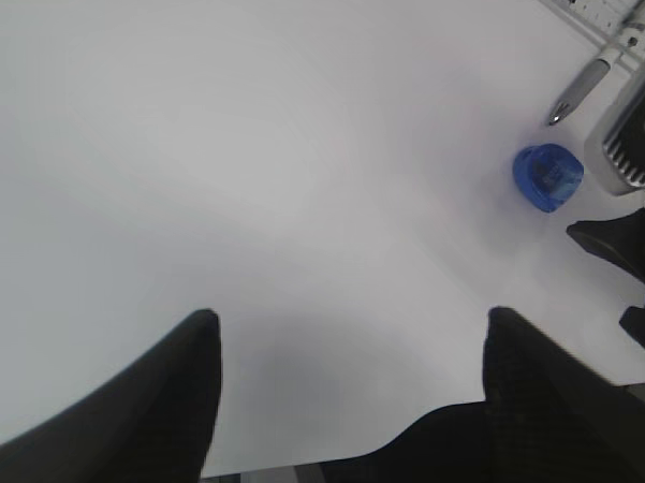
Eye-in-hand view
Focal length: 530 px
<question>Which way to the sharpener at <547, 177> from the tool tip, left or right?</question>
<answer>right</answer>
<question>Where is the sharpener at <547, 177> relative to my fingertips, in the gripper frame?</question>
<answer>right by 120 mm / down by 25 mm / forward by 205 mm</answer>
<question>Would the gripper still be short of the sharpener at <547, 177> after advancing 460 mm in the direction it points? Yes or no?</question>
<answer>no</answer>
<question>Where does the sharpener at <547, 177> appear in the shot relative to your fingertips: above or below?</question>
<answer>above</answer>
